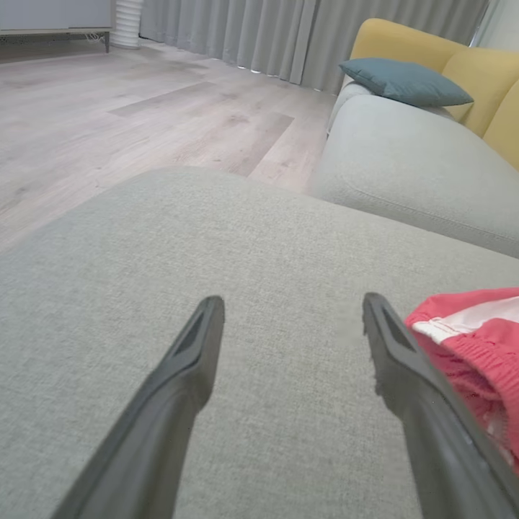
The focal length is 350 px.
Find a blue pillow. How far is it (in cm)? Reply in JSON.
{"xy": [404, 81], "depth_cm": 151.8}
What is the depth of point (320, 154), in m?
1.832
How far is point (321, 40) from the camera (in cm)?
325.3
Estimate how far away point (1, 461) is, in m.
0.155
